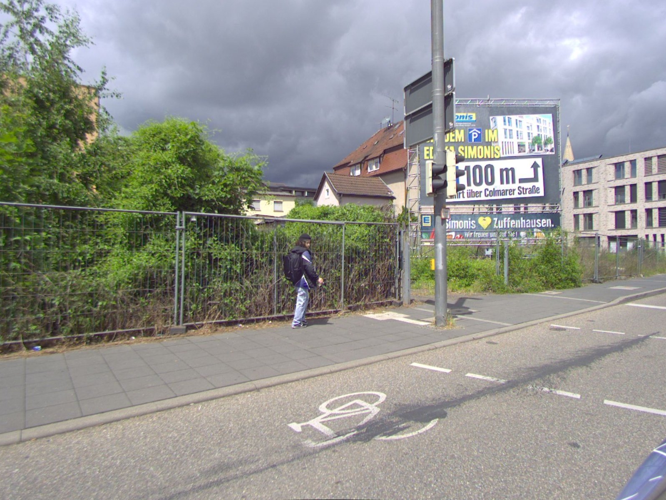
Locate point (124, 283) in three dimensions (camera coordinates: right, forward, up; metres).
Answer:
(-3.29, 6.54, -0.50)

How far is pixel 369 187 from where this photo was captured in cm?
3026

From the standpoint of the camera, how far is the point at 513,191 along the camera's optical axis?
17.2m

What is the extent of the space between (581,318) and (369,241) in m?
4.76

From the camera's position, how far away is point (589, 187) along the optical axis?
6158 cm

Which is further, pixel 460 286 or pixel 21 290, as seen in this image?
pixel 460 286

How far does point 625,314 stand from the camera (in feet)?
30.3

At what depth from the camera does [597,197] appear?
2378 inches

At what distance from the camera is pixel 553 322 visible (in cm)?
817

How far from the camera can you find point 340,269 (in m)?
9.08

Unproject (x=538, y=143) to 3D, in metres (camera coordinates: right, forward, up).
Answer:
(8.63, 17.28, 4.29)

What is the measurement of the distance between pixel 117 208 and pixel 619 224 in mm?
67778

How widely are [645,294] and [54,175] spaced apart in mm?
15780

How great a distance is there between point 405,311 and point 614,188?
63.3 m

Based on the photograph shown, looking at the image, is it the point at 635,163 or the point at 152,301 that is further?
the point at 635,163

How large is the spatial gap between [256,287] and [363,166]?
3610 centimetres

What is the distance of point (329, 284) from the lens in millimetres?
8793

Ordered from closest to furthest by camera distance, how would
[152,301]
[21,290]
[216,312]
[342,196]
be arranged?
[21,290] → [152,301] → [216,312] → [342,196]

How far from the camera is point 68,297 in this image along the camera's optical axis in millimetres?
5971

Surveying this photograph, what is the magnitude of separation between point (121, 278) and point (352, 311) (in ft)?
15.0

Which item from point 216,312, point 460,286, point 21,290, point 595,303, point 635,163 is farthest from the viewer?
point 635,163

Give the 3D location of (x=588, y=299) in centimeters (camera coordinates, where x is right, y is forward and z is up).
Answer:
(694, 1120, -130)
